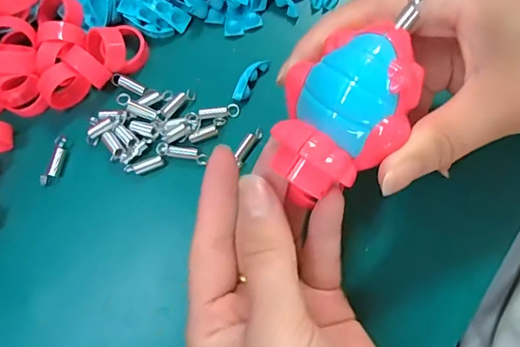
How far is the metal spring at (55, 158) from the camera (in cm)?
25.8
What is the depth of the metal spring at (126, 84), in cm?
26.7
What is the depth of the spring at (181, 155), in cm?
25.5
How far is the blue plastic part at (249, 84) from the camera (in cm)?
26.9
